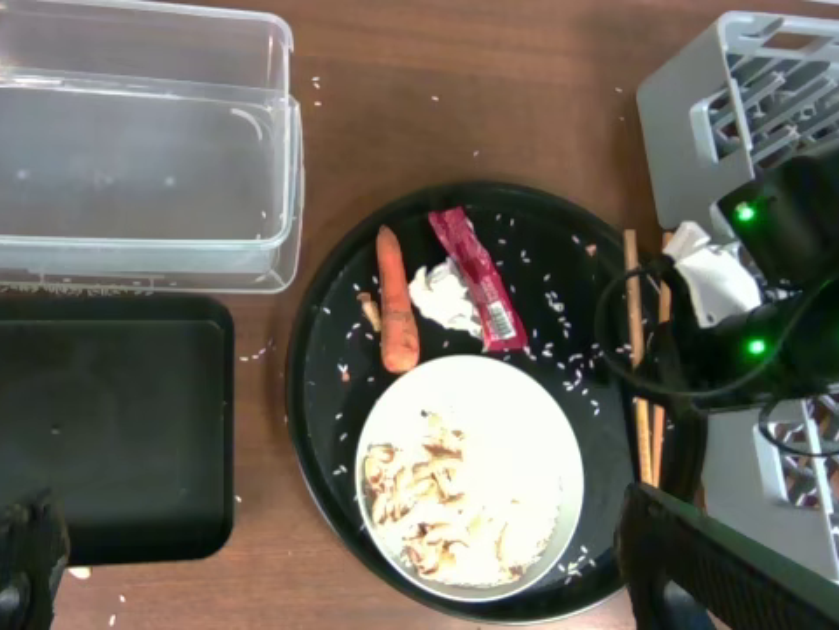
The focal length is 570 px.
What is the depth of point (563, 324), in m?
0.51
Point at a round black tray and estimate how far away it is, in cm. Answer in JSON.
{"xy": [532, 226], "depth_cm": 52.5}
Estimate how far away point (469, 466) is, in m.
0.45
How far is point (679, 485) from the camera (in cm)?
48.1
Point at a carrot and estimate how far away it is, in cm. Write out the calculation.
Position in the image: (401, 329)
Opposite edges: (394, 232), (401, 371)
Apparent size = sqrt((401 - 394)^2 + (371 - 232)^2) = 139 px
True size: about 11.9 cm
Distance = focal length * true size / apparent size = 570 * 11.9 / 139 = 48.8 cm
